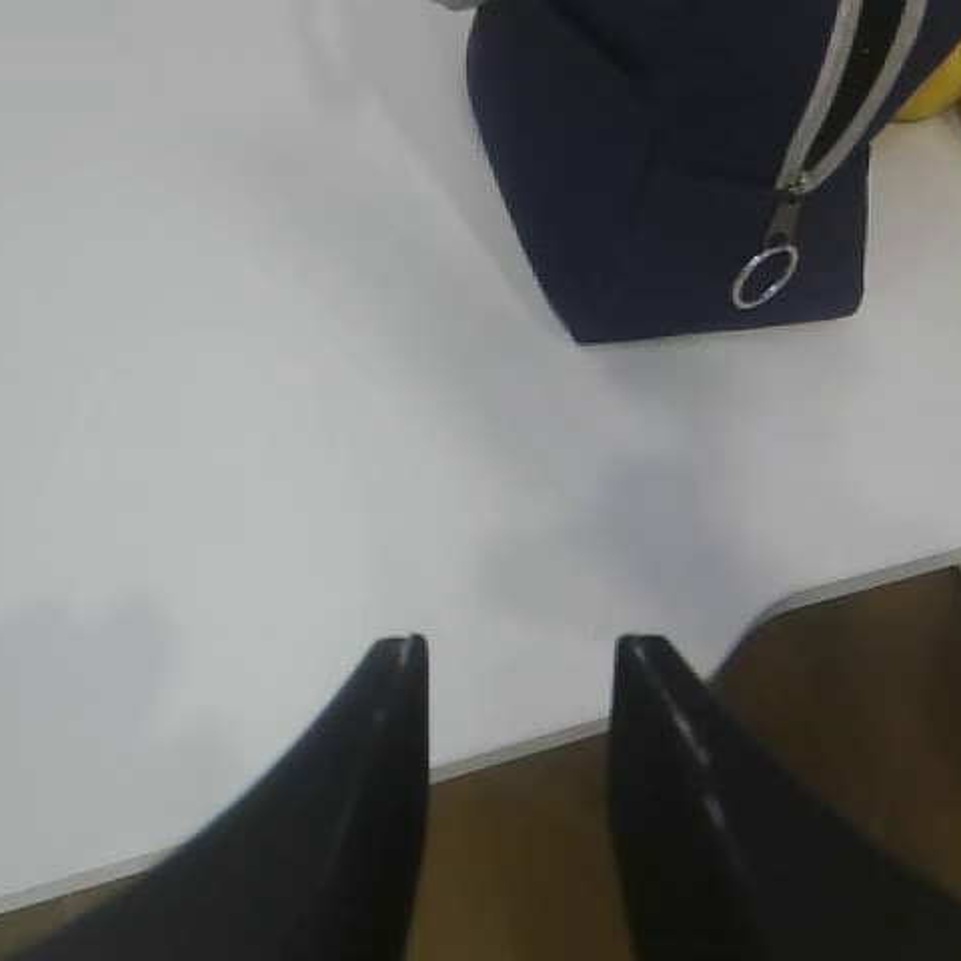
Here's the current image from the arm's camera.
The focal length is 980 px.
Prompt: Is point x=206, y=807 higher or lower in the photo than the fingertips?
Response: Point x=206, y=807 is lower in the photo.

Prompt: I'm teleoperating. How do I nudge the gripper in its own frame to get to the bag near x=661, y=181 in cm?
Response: The move is 6 cm to the right, 3 cm up and 29 cm forward.

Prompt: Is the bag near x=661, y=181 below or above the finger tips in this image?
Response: The bag near x=661, y=181 appears above the finger tips in the image.

